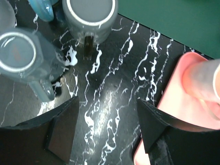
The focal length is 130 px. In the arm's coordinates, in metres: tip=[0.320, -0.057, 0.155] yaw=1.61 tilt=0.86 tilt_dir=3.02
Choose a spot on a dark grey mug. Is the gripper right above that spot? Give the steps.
Dark grey mug: at (90, 14)
Where the gripper would land: (97, 90)
Gap right in the picture ≈ -0.019 m
Gap up in the picture ≈ 0.120 m
Picture right, in the arm's axes = (cos(yaw), sin(yaw)) = (cos(1.61), sin(1.61)) = (-0.039, 0.999)
Picture up, in the arm's axes = (-sin(yaw), cos(yaw)) = (-0.999, -0.039)
Move = gap right * picture right + gap up * picture up = -0.019 * (-0.039, 0.999) + 0.120 * (-0.999, -0.039) = (-0.119, -0.024) m
Target = tip + move = (0.320, -0.057) + (-0.119, -0.024) = (0.201, -0.081) m
Length of the move = sqrt((-0.119)^2 + (-0.024)^2) = 0.121 m
Lined up (within 0.02 m)? 0.121 >= 0.02, so no
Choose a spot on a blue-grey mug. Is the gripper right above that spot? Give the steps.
Blue-grey mug: at (20, 51)
Where the gripper would land: (97, 90)
Gap right in the picture ≈ -0.102 m
Gap up in the picture ≈ 0.056 m
Picture right, in the arm's axes = (cos(yaw), sin(yaw)) = (cos(1.61), sin(1.61)) = (-0.039, 0.999)
Picture up, in the arm's axes = (-sin(yaw), cos(yaw)) = (-0.999, -0.039)
Move = gap right * picture right + gap up * picture up = -0.102 * (-0.039, 0.999) + 0.056 * (-0.999, -0.039) = (-0.052, -0.104) m
Target = tip + move = (0.320, -0.057) + (-0.052, -0.104) = (0.268, -0.161) m
Length of the move = sqrt((-0.052)^2 + (-0.104)^2) = 0.116 m
Lined up (within 0.02 m)? 0.116 >= 0.02, so no
